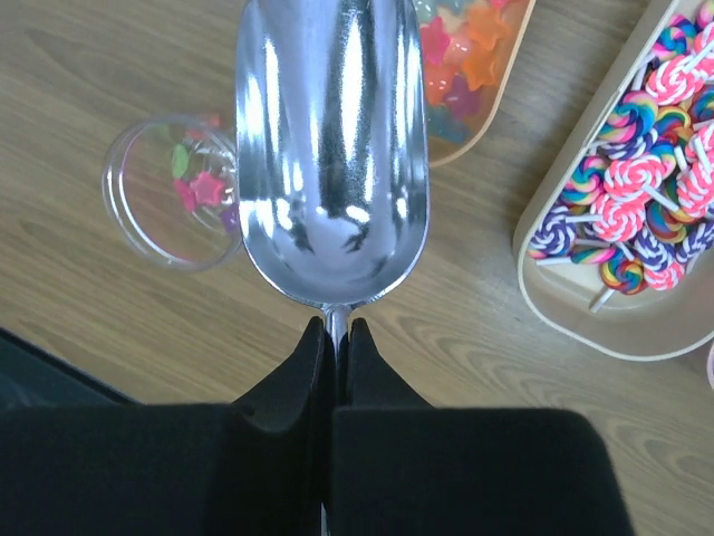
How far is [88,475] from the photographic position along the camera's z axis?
0.103 ft

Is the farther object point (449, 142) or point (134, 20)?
point (134, 20)

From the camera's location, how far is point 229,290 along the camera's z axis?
31.2cm

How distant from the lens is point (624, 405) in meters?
0.277

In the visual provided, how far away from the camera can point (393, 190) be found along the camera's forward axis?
0.363ft

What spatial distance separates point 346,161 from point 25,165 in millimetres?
319

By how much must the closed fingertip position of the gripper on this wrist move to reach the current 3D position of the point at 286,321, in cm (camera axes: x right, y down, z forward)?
(-4.6, 1.6, 16.1)

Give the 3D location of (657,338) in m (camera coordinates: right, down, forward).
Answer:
(0.155, 0.036, 0.225)

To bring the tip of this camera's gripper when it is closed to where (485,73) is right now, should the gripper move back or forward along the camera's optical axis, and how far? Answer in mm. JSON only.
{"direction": "forward", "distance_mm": 68}

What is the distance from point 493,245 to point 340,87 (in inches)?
7.15

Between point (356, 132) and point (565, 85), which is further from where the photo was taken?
point (565, 85)

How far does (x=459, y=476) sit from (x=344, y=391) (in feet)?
0.206

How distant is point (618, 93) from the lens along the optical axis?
0.181m

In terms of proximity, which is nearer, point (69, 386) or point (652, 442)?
point (652, 442)

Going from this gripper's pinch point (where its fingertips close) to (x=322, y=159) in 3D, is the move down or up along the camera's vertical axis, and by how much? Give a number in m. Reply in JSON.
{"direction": "up", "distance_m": 0.047}

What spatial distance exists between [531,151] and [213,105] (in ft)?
0.619

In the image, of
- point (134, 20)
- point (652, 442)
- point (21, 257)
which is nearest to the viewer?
point (134, 20)

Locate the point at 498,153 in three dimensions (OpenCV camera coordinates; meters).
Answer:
(0.076, -0.064, 0.241)

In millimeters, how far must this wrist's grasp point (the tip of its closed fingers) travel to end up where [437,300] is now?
142

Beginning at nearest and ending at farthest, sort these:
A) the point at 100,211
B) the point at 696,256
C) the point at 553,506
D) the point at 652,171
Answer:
the point at 553,506
the point at 652,171
the point at 696,256
the point at 100,211

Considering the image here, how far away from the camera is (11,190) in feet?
1.059

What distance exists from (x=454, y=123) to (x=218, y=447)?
8.77 inches

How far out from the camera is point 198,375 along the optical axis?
34.7 centimetres

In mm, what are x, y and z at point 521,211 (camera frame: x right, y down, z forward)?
(92, -33, 249)

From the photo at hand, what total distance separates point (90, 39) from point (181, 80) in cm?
6.4

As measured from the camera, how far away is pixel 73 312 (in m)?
0.353

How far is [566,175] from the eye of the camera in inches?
7.71
